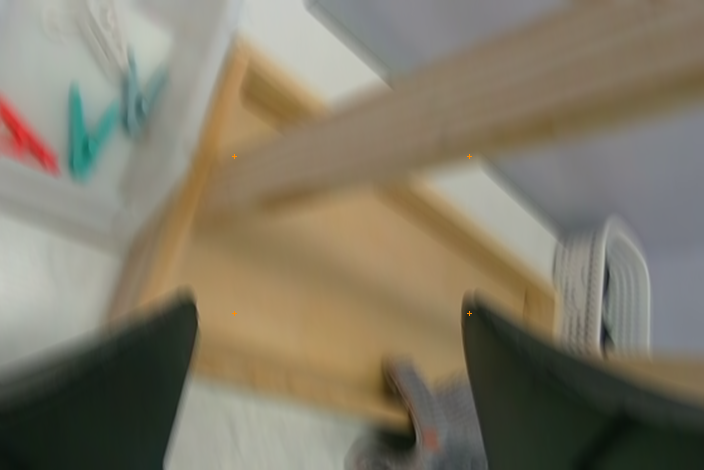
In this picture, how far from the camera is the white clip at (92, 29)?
Roughly 12.8in

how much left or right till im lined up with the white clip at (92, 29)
Left 6.6in

